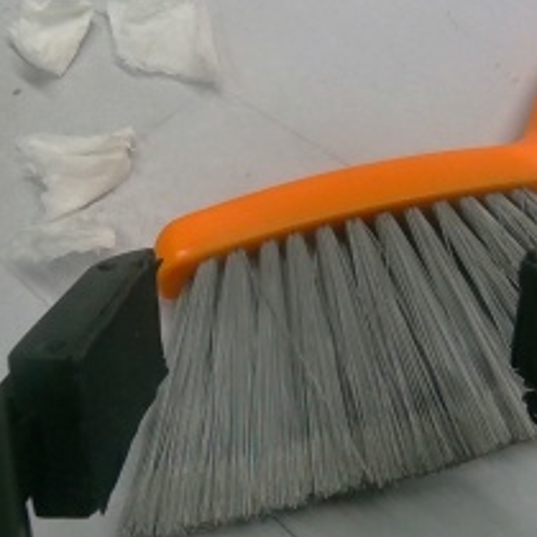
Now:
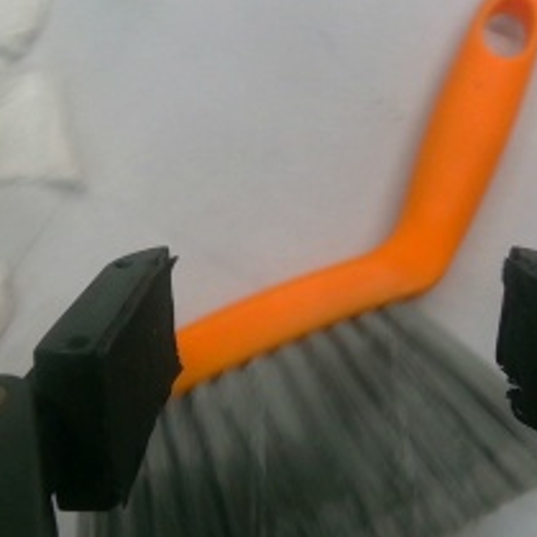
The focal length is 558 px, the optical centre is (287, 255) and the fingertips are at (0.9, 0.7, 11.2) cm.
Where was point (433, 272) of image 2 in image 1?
out of view
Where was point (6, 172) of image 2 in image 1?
[151, 67]
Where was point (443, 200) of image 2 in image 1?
out of view
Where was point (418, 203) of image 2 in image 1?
out of view
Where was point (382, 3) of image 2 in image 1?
out of view
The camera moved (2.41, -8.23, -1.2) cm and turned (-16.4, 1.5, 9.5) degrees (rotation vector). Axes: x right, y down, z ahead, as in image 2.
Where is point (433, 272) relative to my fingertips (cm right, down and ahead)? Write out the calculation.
Match in image 1: out of view, so can't triangulate
Estimated depth: about 15.7 cm
Right of the camera = (x - centre x) * depth / focal length = (433 - 287) * 15.7 / 558 = 4.1 cm
Down from the camera = (y - centre y) * depth / focal length = (272 - 255) * 15.7 / 558 = 0.5 cm
Offset = (right, down, depth) - fingertips = (4.1, 0.5, 15.7) - (0.9, 0.7, 11.2) = (3.2, -0.2, 4.5) cm
Between the fingers? no
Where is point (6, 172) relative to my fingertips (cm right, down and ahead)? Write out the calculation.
Match in image 1: (151, 67)
Lens distortion: small
Corrected for the turn = (151, 67) rotated by (16.4, -1.5, -9.5) degrees = (65, -105)
Parallax in y = -105 - 172 = -277 px
Pixels from centre = -105 - 255 = -360 px
Depth = (focal length * move down - pixels from centre * move ahead) / parallax = (558 * (-8.23) - (-360) * (-1.2)) / (-277) = (-4592.34 - 432) / (-277) = -5024.34 / (-277) = 18.1 cm
Right of the camera = (x - centre x) * depth / focal length = (6 - 287) * 18.1 / 558 = -9.1 cm
Down from the camera = (y - centre y) * depth / focal length = (172 - 255) * 18.1 / 558 = -2.7 cm
Offset = (right, down, depth) - fingertips = (-9.1, -2.7, 18.1) - (0.9, 0.7, 11.2) = (-10.0, -3.4, 6.9) cm
Between the fingers? no
